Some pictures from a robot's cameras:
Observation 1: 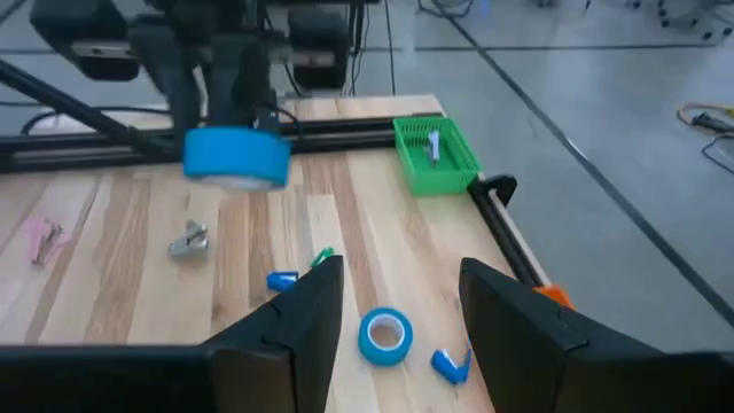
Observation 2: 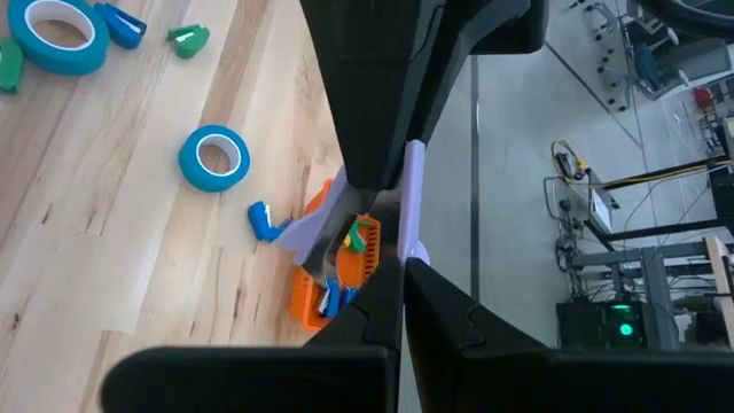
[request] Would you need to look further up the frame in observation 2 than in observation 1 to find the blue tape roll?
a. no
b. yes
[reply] b. yes
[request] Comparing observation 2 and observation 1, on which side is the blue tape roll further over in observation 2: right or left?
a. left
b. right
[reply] a. left
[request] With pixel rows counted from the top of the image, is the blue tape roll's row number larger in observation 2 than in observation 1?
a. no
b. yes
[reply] a. no
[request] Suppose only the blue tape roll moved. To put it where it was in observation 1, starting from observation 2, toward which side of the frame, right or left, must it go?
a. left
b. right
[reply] b. right
